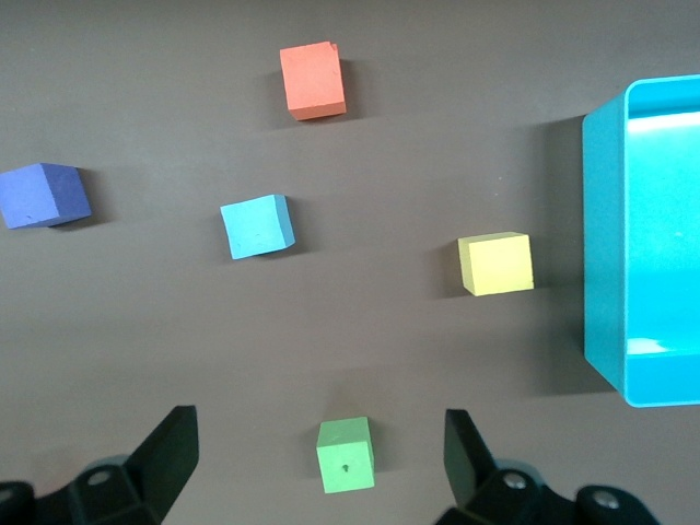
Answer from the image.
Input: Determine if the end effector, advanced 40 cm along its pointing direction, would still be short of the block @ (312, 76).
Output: no
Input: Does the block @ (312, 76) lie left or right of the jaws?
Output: I'm going with left.
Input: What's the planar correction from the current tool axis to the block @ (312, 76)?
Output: Go 2.9 cm to the left and 22.3 cm up.
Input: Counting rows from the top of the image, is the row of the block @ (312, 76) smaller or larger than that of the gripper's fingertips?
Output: The row number is smaller for the block @ (312, 76).
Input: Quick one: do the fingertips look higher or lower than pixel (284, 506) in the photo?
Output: The fingertips are higher in the photo.
